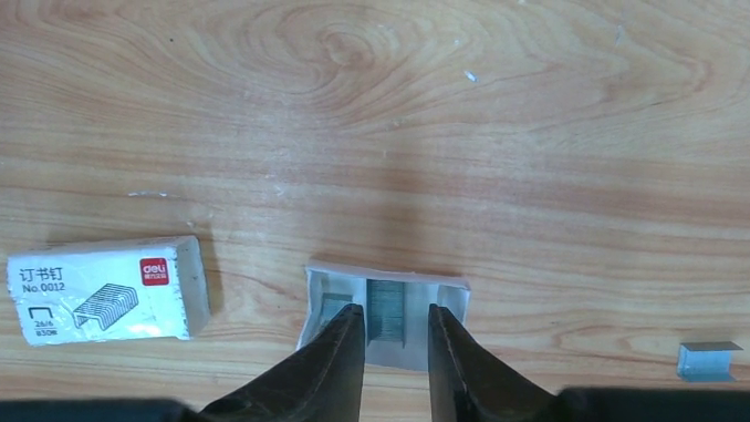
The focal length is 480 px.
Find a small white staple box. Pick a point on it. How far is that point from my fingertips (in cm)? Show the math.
Where the fingertips would meet: pixel (377, 320), depth: about 14.9 cm
Small white staple box: pixel (96, 290), depth: about 14.6 cm
Ahead = object depth - fingertip depth = 14.6 - 14.9 = -0.3 cm
Right of the fingertips: about -8.7 cm
Down from the fingertips: about -0.9 cm
Straight-line distance = sqrt(ahead^2 + right^2 + down^2) = sqrt((-0.3)^2 + (-8.7)^2 + (-0.9)^2) = 8.8 cm
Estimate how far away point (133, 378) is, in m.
0.175
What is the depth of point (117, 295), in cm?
14.6
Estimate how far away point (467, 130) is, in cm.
15.0
